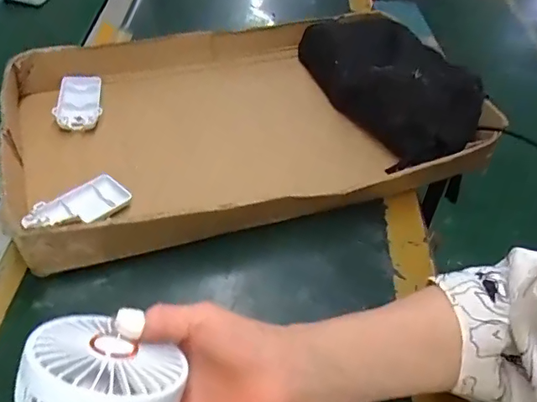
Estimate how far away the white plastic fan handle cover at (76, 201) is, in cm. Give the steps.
Edge pixels: (24, 228), (121, 184)
True span ~ 10.2 cm
Span in the image = sqrt((121 - 24)**2 + (228 - 184)**2) = 107 px
Focal length ~ 480 px
Distance = focal length * true span / span in the image = 480 * 10.2 / 107 = 45.8 cm
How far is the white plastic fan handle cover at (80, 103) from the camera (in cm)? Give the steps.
Edge pixels: (77, 75), (77, 131)
True span ~ 6.5 cm
Span in the image = 131 - 75 = 56 px
Distance = focal length * true span / span in the image = 480 * 6.5 / 56 = 55.7 cm
